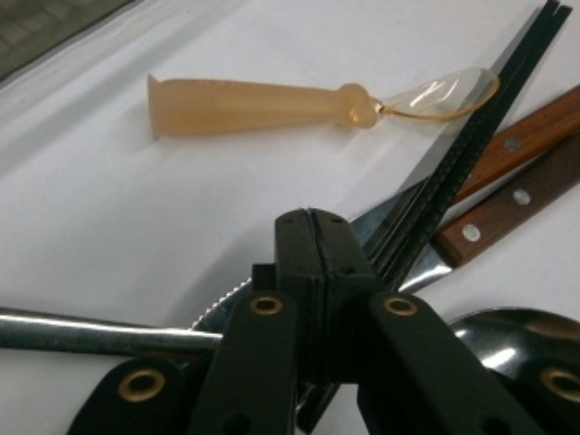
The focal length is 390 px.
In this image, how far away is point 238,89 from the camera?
0.433 ft

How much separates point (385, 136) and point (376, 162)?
1.3 centimetres

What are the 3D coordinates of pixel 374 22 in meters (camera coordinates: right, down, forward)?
(0.040, -0.092, 0.187)

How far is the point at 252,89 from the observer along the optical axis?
0.134 m

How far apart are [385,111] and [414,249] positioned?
0.190 feet

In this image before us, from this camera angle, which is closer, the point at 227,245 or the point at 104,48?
the point at 227,245

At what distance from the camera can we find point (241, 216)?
5.13 inches

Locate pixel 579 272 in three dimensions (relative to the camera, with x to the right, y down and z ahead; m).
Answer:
(0.102, 0.019, 0.142)

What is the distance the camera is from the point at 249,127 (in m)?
0.137

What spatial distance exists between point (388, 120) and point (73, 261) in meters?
0.125

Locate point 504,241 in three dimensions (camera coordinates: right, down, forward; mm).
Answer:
(76, 9, 143)

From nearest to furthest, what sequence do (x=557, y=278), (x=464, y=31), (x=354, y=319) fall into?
(x=354, y=319) → (x=557, y=278) → (x=464, y=31)

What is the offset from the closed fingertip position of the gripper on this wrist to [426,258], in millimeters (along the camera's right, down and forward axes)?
(39, 6, 14)

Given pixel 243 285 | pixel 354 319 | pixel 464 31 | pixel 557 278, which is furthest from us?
pixel 464 31

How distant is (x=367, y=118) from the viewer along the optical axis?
14.4 centimetres

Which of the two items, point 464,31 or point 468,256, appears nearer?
point 468,256

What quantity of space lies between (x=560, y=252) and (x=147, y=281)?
0.469 feet

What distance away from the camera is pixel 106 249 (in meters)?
0.118

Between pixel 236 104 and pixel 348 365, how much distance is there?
8.9cm

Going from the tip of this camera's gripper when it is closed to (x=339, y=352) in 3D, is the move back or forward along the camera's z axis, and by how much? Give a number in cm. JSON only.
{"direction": "back", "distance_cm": 3.5}

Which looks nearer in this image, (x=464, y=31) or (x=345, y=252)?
(x=345, y=252)

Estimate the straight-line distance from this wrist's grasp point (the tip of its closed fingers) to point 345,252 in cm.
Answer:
3.0

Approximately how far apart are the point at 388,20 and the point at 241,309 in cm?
17.1

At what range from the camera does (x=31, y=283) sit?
110mm

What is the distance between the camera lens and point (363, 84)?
0.549 feet

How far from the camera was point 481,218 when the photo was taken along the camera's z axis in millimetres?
133

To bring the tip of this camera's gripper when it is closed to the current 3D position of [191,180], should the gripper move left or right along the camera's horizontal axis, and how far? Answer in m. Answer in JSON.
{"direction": "left", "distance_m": 0.039}
